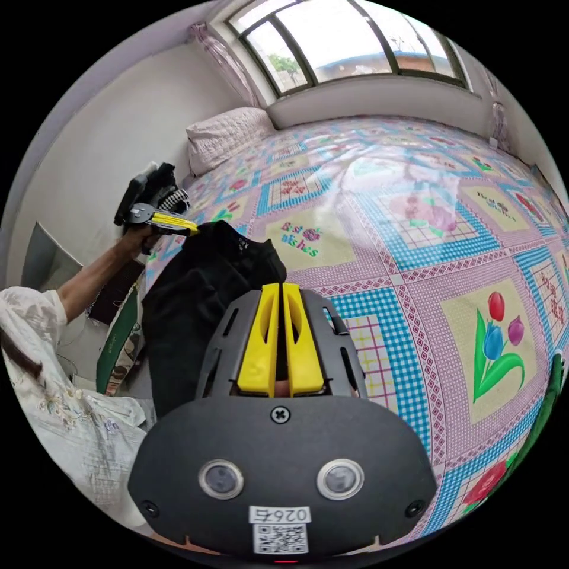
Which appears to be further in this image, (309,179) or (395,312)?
(309,179)

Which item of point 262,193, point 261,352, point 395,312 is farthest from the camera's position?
point 262,193

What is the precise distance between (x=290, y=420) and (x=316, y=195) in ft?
1.60

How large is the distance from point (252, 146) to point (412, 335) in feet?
7.02

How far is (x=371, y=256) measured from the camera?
10.21 inches

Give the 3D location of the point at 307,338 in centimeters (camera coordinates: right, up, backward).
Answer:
(1.1, -2.4, -7.8)

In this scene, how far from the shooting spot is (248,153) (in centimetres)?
123.7

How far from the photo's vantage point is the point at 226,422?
1.63 inches

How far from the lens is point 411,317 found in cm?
18.7

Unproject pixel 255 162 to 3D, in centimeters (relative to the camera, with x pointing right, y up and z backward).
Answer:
(-20.0, 84.5, -92.1)

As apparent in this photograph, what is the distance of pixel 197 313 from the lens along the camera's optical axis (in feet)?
1.07

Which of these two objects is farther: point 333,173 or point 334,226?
point 333,173

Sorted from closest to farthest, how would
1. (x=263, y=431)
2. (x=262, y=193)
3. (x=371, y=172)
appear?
(x=263, y=431), (x=371, y=172), (x=262, y=193)

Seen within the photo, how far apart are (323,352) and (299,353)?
11mm

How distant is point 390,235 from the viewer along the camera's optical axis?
0.26 meters

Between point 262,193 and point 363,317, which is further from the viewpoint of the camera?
point 262,193

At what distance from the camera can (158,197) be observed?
0.80 meters

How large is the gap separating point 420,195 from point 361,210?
6.46 inches

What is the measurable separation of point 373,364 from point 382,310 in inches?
2.98

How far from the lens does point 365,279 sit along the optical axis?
0.798 ft

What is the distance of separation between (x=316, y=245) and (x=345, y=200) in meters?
0.16

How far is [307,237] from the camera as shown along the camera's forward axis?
0.34 metres

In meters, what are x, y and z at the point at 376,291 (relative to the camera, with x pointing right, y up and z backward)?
(0.135, -0.004, -0.227)
